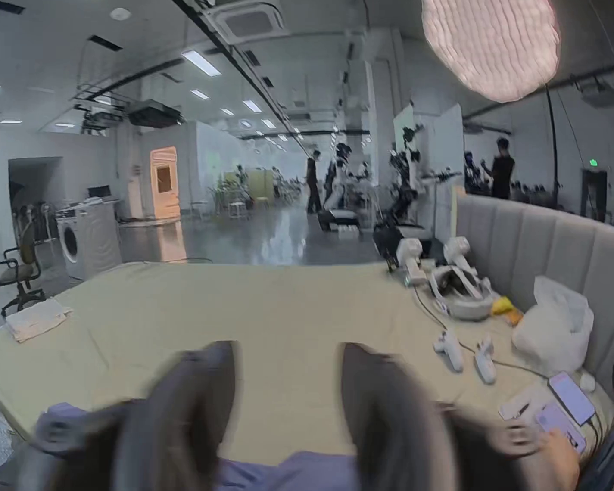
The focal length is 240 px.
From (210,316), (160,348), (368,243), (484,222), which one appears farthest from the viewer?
(368,243)

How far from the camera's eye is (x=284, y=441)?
0.338 m

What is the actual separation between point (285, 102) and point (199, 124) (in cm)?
313.3

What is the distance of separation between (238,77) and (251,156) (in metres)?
2.658

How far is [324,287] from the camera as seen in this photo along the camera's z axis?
3.223 ft

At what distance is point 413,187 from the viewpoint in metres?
2.542

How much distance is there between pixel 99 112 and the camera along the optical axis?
4660mm

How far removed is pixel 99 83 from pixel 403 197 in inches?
354.18

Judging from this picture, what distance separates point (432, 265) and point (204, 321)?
1045mm

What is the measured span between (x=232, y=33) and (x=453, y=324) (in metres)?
4.155

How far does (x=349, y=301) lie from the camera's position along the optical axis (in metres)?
0.858

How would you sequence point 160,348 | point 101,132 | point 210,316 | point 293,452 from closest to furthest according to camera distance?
point 293,452 < point 160,348 < point 210,316 < point 101,132

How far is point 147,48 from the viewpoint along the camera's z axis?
161.69 inches

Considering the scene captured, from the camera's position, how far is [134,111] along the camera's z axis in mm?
4923

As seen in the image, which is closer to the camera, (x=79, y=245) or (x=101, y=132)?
(x=79, y=245)

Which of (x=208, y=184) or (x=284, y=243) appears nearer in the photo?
(x=284, y=243)

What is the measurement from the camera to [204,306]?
810mm

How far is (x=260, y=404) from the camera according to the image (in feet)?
1.383

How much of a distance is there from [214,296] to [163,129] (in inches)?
319.81

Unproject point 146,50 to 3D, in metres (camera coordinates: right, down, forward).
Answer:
(-4.255, -5.295, 4.176)

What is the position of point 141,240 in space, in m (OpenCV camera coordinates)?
(-3.315, -0.082, 4.187)

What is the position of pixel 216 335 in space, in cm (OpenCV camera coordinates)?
(-25.7, 26.3, 64.4)
